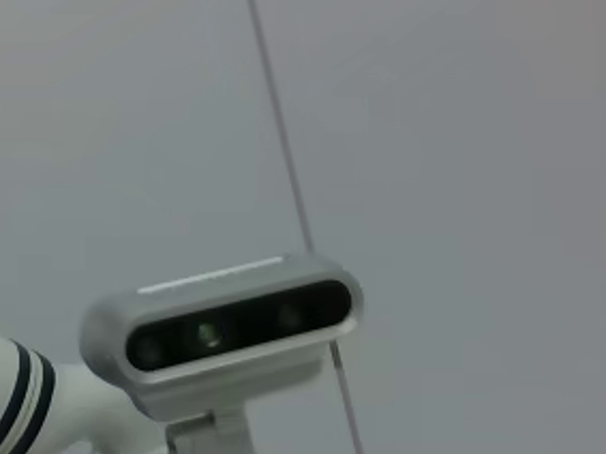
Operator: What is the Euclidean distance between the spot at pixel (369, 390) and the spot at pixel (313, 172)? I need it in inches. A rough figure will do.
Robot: My estimate is 6in.
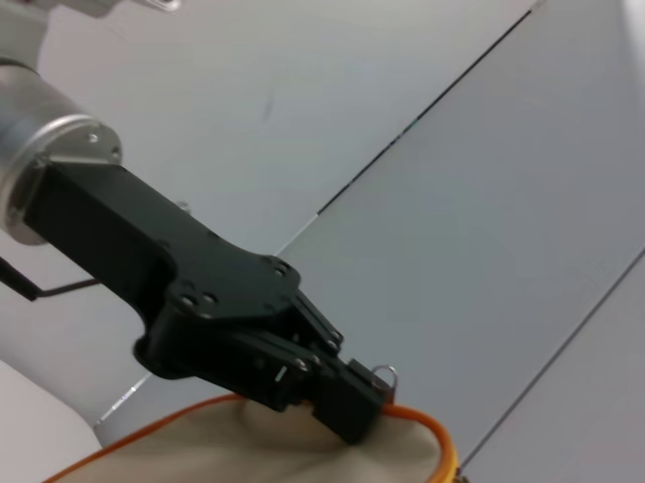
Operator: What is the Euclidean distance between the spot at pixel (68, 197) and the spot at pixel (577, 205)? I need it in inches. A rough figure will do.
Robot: My estimate is 23in.
